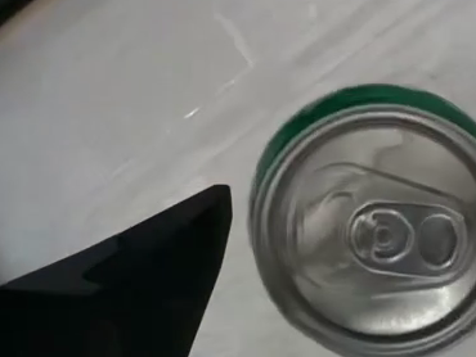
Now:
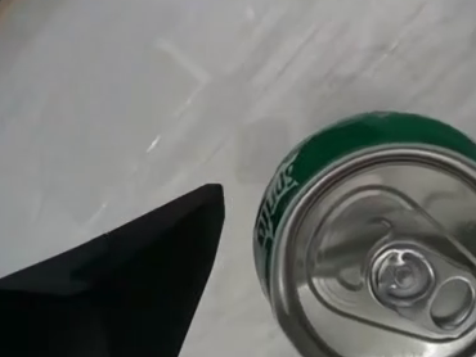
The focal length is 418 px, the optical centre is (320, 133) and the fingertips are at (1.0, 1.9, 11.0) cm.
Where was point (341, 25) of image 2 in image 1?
[403, 38]
